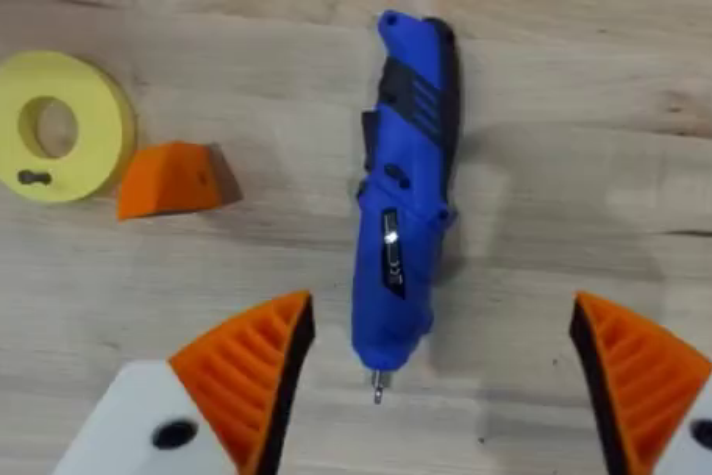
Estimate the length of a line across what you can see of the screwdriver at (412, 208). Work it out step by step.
Physical size ≈ 5.7 cm
Opposite edges: (357, 205), (455, 211)
Apparent size = √((455 - 357)² + (211 - 205)²) = 98 px
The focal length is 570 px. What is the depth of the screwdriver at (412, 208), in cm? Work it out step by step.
Distance = focal length × physical size / apparent size = 570 × 5.7 / 98 = 33.2 cm
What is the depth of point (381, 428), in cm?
38.3
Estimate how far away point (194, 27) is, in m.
0.345
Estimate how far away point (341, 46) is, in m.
0.346
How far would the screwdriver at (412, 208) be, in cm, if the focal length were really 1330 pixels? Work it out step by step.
Distance = focal length × physical size / apparent size = 1330 × 5.7 / 98 = 77.4 cm
